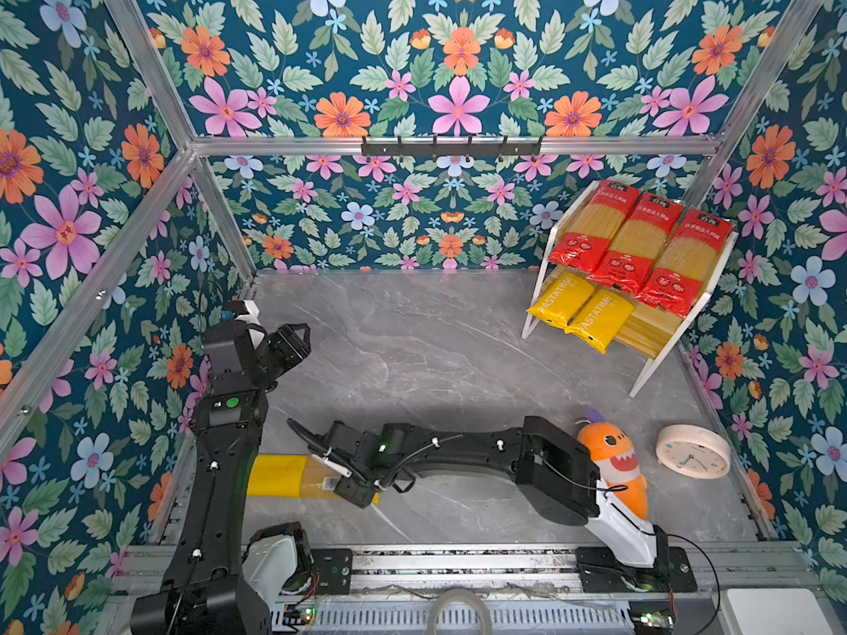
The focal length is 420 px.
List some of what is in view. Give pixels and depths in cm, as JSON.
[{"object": "white power box", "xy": [765, 611], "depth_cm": 124.3}]
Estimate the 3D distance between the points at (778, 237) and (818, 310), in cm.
16.4
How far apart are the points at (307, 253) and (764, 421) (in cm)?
117.4
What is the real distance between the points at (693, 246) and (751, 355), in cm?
32.7
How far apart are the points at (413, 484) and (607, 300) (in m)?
0.56
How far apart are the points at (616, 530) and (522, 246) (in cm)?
79.2
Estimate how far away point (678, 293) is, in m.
0.70
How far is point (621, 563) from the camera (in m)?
0.65
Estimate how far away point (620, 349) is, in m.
0.89
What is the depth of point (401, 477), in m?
0.62
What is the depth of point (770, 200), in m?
0.84
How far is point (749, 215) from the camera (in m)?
0.89
